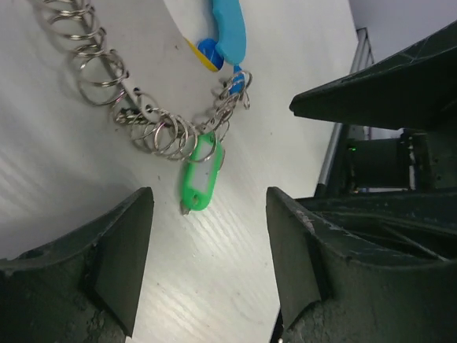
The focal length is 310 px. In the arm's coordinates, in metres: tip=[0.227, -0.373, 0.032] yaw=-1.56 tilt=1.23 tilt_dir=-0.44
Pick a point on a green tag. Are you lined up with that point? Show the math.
Green tag: pixel (201, 174)
Where the gripper would land if lowered straight down: (172, 193)
Error right in the picture ≈ 0.021 m
Error up in the picture ≈ 0.011 m
Picture right, in the arm's axes = (cos(yaw), sin(yaw)) = (cos(-1.56), sin(-1.56)) = (0.011, -1.000)
Picture up, in the arm's axes = (-sin(yaw), cos(yaw)) = (1.000, 0.011)
Move = error right × picture right + error up × picture up = 0.021 × (0.011, -1.000) + 0.011 × (1.000, 0.011) = (0.011, -0.021) m
Goal = tip + move = (0.227, -0.373) + (0.011, -0.021) = (0.238, -0.394) m
Length of the move = √(0.011² + (-0.021)²) = 0.024 m
Lined up (within 0.02 m)? 0.024 ≥ 0.02, so no
